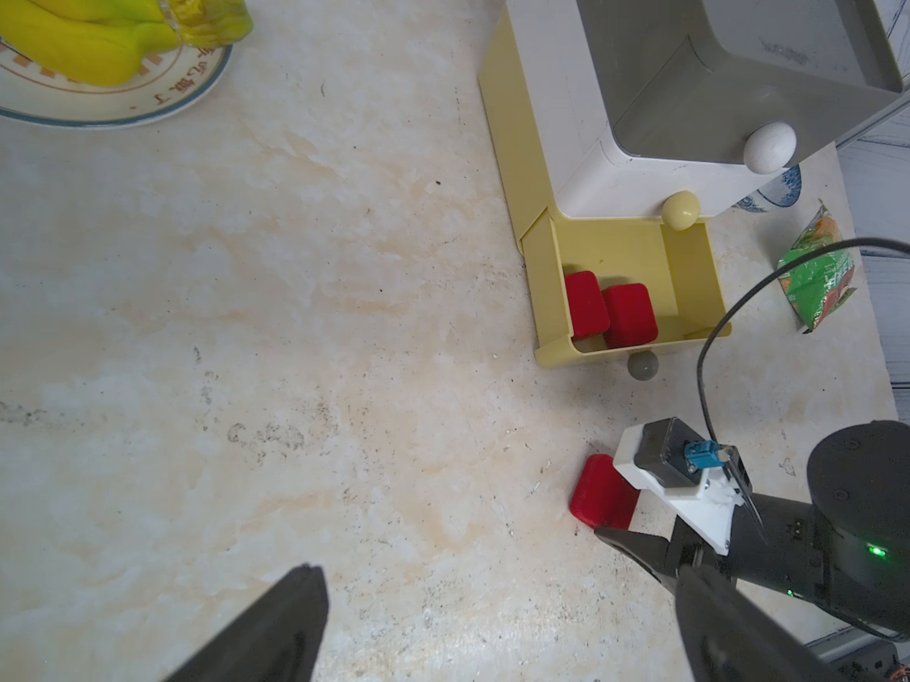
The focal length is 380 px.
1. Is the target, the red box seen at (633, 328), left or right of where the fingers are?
Pretty sure it's right.
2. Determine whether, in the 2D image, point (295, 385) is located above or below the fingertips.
Point (295, 385) appears above the fingertips in the 2D image.
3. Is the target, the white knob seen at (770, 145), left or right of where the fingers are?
Pretty sure it's right.
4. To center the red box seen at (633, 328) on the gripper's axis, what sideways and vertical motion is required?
Shift 0.140 m right and 0.053 m down.
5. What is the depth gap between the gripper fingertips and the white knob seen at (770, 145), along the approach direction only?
Approx. 0.213 m.
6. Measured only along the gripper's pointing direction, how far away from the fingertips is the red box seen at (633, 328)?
Something like 0.275 m.
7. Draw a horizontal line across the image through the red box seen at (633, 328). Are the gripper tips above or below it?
In the image, the gripper tips are below the red box seen at (633, 328).
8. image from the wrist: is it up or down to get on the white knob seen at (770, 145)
Up from the camera's view.
